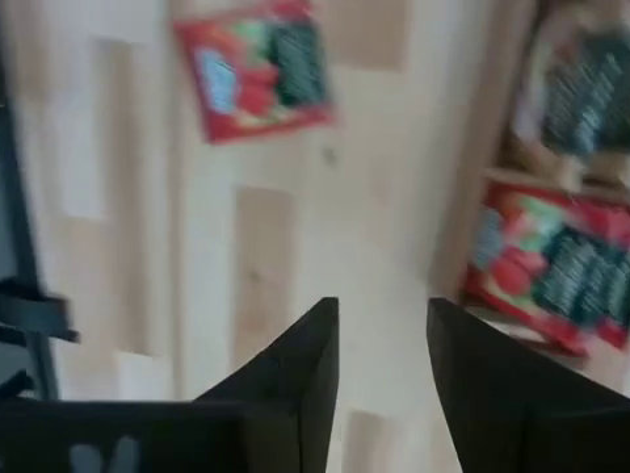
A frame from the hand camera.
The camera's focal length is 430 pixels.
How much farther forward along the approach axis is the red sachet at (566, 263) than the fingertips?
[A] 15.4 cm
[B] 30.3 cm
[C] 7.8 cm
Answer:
C
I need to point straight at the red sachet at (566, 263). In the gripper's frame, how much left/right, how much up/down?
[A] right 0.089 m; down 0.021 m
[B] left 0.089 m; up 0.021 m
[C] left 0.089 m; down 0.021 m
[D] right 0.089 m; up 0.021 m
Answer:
A
